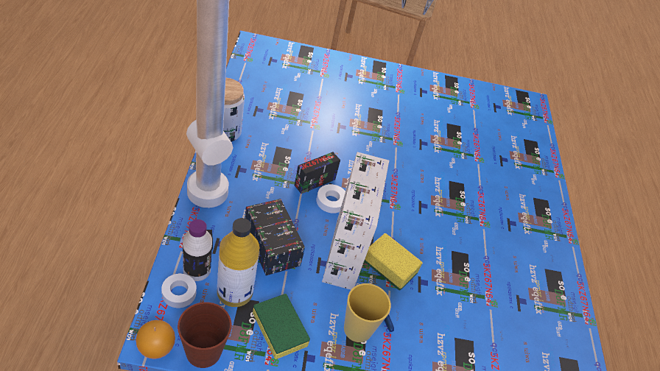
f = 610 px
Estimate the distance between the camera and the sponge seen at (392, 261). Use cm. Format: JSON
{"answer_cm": 120.4}
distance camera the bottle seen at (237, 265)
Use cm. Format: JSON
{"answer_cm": 102.3}
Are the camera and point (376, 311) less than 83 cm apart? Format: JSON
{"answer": false}
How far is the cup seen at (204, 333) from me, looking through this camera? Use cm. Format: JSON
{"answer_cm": 106.3}
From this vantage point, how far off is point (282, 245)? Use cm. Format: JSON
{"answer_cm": 115.4}
